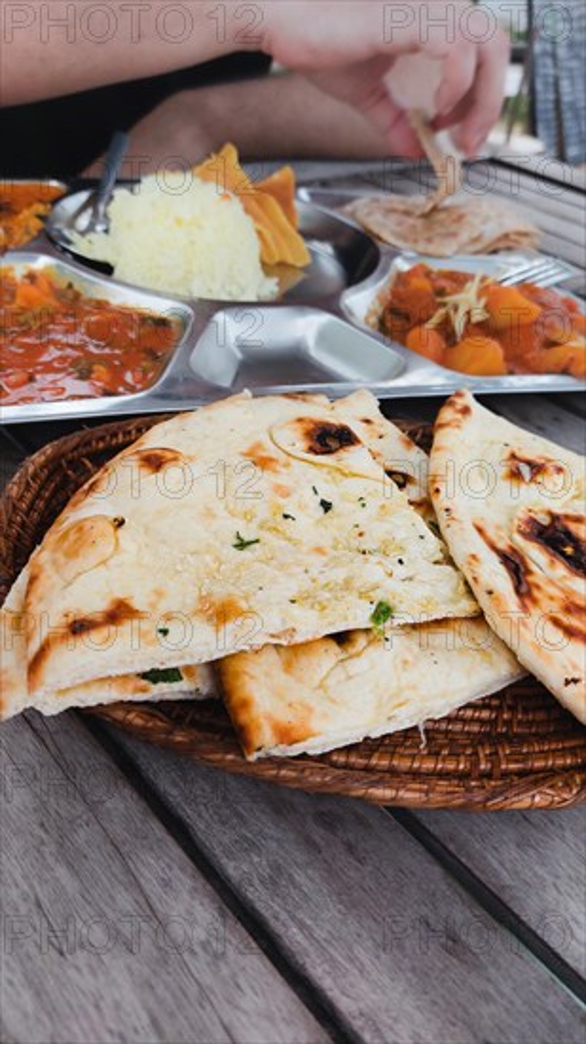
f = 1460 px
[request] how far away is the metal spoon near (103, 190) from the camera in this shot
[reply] 883 mm
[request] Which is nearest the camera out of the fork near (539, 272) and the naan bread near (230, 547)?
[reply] the naan bread
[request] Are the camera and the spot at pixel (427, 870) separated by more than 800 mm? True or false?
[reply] false
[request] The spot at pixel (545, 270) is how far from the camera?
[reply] 891 mm
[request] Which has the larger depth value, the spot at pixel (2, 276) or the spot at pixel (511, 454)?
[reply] the spot at pixel (2, 276)
